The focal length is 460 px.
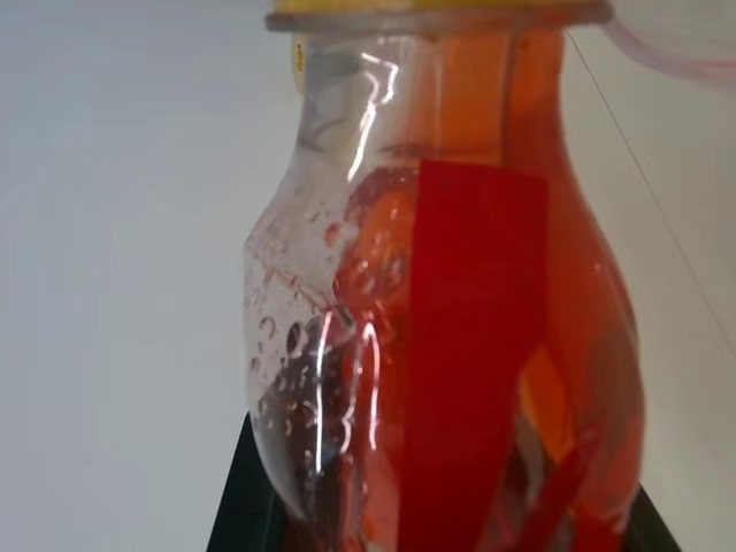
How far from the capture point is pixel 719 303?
0.221 m

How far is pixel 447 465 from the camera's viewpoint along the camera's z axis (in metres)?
0.066

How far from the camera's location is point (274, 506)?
0.201ft
